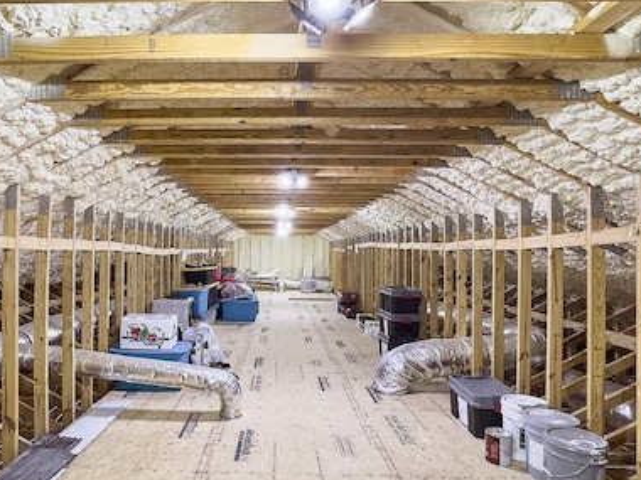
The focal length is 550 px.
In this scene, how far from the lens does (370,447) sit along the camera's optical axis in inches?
140

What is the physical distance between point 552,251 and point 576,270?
2.31 m

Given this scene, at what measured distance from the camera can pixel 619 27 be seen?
217cm

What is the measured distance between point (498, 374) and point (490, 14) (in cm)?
328

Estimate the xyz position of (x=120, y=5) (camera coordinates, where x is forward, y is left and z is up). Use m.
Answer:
(2.06, 0.76, 0.89)

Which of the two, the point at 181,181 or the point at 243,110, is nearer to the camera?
the point at 243,110

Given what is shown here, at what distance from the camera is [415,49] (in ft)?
7.18

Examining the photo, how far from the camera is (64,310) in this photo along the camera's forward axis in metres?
3.67

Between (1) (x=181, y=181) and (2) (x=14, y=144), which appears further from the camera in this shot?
(1) (x=181, y=181)

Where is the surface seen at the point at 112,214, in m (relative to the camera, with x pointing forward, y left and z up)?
(5.11, 2.00, 0.24)

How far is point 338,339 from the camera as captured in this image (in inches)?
307

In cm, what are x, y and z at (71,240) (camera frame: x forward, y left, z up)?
(393, 185, 0)

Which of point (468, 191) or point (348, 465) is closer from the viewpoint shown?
point (348, 465)

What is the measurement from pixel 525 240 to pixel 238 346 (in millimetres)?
4082

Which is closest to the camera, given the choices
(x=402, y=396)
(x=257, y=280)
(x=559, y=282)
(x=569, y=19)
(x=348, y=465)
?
(x=569, y=19)

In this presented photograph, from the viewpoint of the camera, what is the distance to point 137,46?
2108mm

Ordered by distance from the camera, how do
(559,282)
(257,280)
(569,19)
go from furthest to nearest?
1. (257,280)
2. (559,282)
3. (569,19)

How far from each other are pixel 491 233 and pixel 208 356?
2.90 metres

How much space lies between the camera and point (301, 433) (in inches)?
147

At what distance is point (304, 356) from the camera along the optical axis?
256 inches

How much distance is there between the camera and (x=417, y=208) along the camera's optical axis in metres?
6.91

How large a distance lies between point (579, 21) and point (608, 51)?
0.15 m

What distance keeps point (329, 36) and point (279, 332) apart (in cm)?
653
